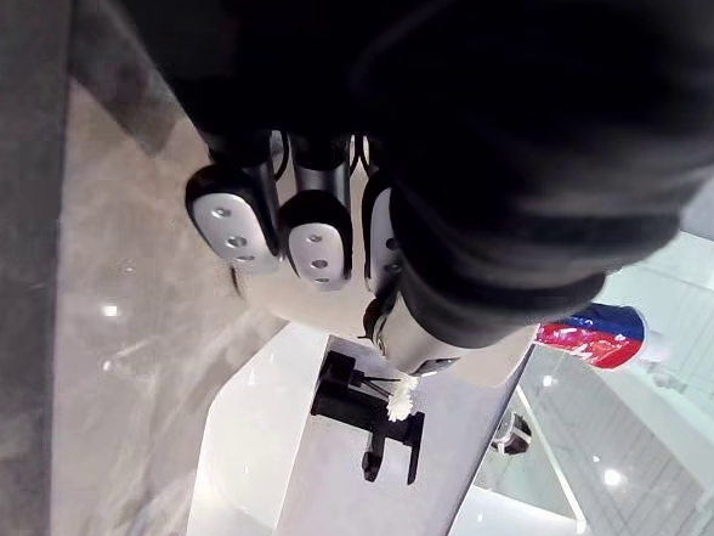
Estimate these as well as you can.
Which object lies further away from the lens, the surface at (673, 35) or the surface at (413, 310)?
The surface at (413, 310) lies farther out.
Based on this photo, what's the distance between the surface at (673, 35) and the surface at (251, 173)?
My estimate is 8.1 cm.
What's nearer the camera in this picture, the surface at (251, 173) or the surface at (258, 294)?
The surface at (251, 173), I think.
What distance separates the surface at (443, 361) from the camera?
Its depth is about 11.5 cm.
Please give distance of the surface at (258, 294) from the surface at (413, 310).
It's about 17.9 cm.
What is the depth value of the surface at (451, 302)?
7.0 cm from the camera.
